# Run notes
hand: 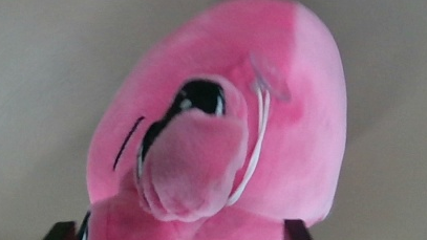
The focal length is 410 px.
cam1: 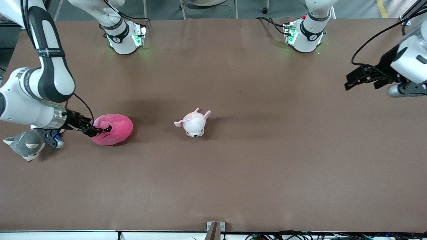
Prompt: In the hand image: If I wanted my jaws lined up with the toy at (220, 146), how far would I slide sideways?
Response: 1.6 cm right

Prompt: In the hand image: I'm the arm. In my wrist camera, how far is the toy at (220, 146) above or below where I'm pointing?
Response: 3.6 cm up

